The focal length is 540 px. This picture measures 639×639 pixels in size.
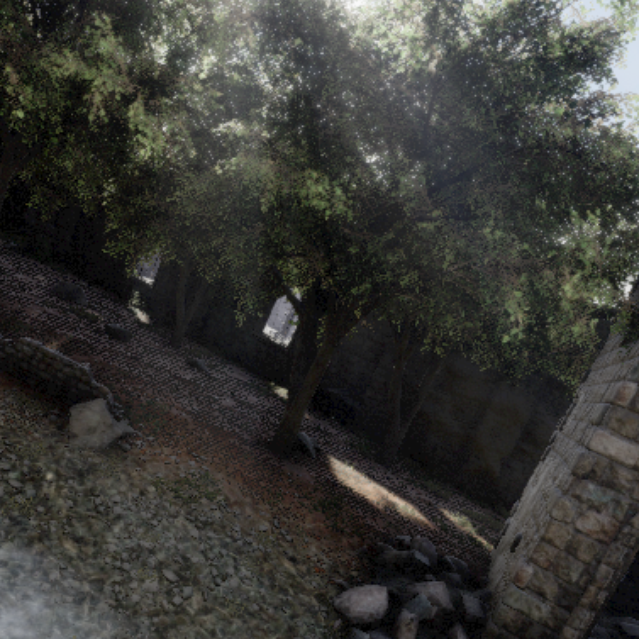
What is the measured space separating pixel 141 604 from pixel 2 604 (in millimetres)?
1903

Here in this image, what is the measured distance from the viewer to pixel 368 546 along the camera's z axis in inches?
442

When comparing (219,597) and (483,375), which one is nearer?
(219,597)

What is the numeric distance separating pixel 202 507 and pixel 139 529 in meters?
1.54

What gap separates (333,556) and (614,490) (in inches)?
194

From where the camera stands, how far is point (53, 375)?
11.3 m

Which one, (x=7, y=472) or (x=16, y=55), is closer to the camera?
(x=7, y=472)

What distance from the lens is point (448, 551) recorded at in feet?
42.1

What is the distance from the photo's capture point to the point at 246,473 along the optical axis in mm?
11695

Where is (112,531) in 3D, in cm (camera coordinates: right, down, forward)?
(-347, 356, 833)

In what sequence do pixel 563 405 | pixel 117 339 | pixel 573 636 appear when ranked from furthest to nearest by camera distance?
pixel 563 405, pixel 117 339, pixel 573 636

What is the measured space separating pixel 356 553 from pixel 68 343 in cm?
925

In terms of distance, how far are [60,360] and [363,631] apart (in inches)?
324

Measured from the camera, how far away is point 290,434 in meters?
13.6

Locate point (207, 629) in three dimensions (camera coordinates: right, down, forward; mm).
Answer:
(-1654, 4592, 7369)

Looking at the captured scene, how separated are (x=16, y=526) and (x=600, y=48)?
14471 mm

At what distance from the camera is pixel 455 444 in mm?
23077

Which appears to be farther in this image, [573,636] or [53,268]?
[53,268]

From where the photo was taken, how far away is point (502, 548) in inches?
506

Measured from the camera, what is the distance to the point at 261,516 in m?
10.5

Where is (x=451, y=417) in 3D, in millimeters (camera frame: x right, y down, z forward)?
(5306, 4226, 23145)

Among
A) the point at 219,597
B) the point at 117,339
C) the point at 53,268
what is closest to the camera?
the point at 219,597

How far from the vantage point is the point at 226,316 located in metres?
26.6
